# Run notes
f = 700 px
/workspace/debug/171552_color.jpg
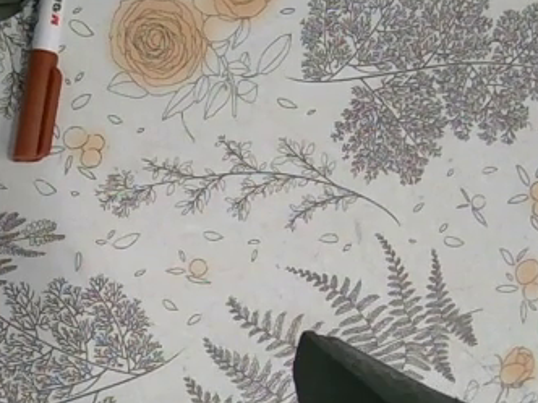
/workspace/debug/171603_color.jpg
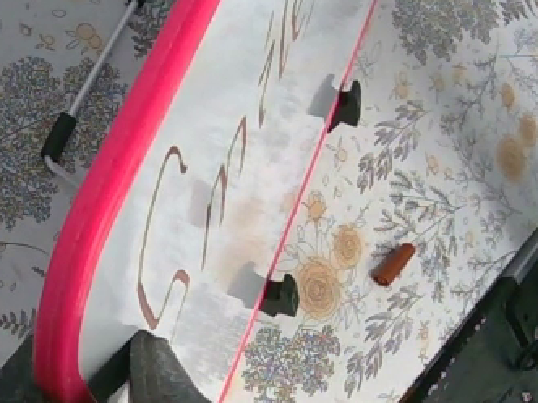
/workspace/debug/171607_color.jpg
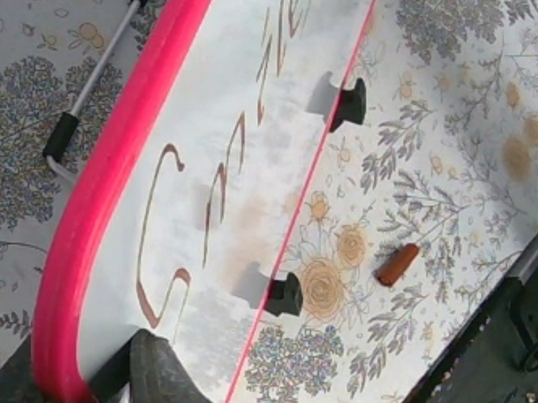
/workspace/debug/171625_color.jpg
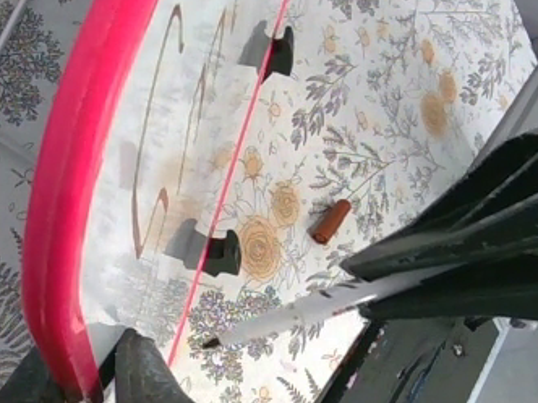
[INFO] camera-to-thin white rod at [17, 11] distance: 34.4 centimetres.
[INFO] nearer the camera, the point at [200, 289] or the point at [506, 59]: The point at [200, 289].
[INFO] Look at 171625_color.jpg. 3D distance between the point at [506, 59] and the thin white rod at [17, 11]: 56.1 centimetres.
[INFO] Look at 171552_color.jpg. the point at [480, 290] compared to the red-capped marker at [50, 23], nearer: The red-capped marker at [50, 23].
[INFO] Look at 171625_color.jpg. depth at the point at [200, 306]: 40.9 centimetres.
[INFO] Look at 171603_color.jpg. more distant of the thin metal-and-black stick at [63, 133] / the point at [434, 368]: The point at [434, 368].
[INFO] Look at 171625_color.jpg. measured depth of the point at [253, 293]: 44.5 centimetres.
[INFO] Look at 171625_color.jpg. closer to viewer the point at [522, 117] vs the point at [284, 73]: The point at [284, 73].
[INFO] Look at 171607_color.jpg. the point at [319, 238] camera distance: 48.4 centimetres.
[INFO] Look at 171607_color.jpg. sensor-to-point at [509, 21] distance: 67.8 centimetres.
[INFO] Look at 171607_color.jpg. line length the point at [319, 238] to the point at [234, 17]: 35.4 centimetres.
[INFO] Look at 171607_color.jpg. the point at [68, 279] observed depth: 9.5 centimetres.
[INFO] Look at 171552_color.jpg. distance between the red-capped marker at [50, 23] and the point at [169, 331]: 12.9 centimetres.
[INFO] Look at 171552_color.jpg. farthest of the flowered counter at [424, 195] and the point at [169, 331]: The flowered counter at [424, 195].
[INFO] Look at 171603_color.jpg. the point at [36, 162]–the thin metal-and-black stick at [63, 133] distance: 2.2 centimetres.
